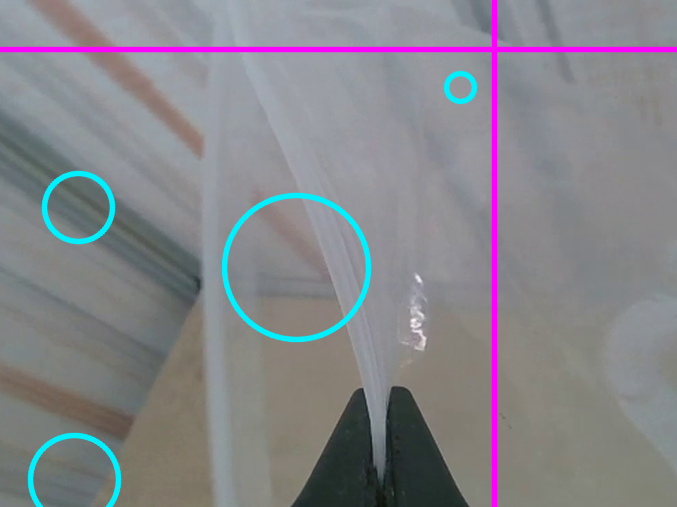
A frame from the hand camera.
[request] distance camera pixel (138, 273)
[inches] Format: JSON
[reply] {"estimate_in": 34.7}
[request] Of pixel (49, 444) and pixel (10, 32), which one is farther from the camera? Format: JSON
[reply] {"estimate": "pixel (49, 444)"}
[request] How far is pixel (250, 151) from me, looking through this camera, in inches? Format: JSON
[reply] {"estimate_in": 22.2}
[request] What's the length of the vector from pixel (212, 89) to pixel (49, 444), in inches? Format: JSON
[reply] {"estimate_in": 23.0}
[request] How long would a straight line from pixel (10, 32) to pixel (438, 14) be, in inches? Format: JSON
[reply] {"estimate_in": 17.1}
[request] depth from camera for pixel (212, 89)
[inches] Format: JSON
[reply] {"estimate_in": 19.4}
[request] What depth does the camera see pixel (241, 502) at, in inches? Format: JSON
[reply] {"estimate_in": 24.0}
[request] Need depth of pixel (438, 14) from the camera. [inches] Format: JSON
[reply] {"estimate_in": 13.2}
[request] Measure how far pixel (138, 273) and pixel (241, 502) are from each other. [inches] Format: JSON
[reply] {"estimate_in": 16.6}
